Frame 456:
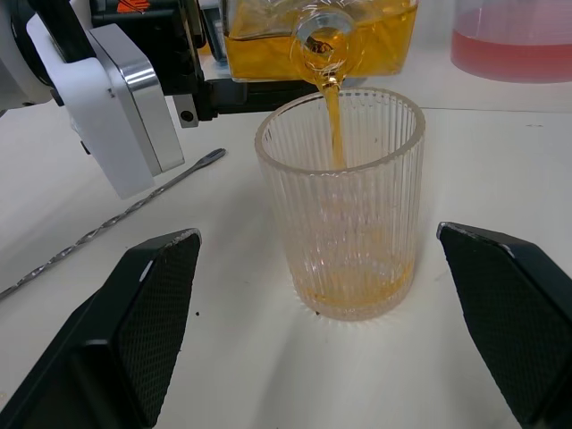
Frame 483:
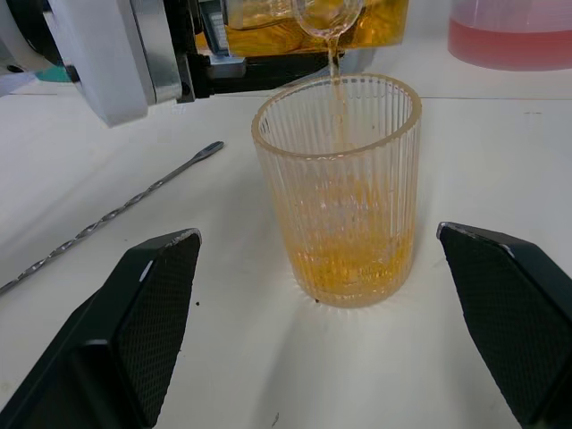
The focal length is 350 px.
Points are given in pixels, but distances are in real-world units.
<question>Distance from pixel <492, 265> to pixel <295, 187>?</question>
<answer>7.5 centimetres.</answer>
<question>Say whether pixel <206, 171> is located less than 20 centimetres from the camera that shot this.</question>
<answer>No.</answer>
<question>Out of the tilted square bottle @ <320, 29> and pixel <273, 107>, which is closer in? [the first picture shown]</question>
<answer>The tilted square bottle @ <320, 29>.</answer>
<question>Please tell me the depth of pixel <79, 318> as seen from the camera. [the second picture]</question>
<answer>6.2 centimetres.</answer>
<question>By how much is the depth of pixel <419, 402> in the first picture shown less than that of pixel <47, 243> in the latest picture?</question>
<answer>12.1 centimetres.</answer>
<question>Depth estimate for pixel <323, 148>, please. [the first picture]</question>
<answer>17.4 centimetres.</answer>
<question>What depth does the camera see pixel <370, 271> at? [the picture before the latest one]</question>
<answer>15.6 centimetres.</answer>
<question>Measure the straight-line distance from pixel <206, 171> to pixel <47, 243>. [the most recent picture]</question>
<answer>13.2 centimetres.</answer>
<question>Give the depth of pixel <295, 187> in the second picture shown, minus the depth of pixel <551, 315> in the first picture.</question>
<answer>7.4 centimetres.</answer>
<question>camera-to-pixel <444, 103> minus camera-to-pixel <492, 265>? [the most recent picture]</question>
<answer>22.6 centimetres.</answer>
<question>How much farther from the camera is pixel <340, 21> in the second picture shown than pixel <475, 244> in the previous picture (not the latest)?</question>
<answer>6.6 centimetres.</answer>
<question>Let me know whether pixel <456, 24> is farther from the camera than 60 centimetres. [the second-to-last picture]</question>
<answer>No.</answer>
